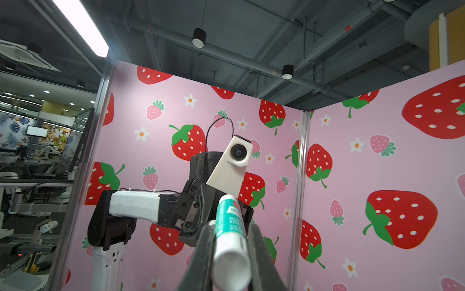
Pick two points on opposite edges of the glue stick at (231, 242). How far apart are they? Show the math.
Actual span: about 1.5 cm
Edges: (215, 242), (247, 242)
Apparent span = 247 - 215 = 32 px
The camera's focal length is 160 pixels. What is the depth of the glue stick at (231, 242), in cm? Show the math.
Distance = focal length * actual span / apparent span = 160 * 1.5 / 32 = 7.5 cm
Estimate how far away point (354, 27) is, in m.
1.722
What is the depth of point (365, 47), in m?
2.253
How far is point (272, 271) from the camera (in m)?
0.064
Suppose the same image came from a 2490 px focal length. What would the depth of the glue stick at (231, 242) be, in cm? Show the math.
Distance = focal length * actual span / apparent span = 2490 * 1.5 / 32 = 116.7 cm
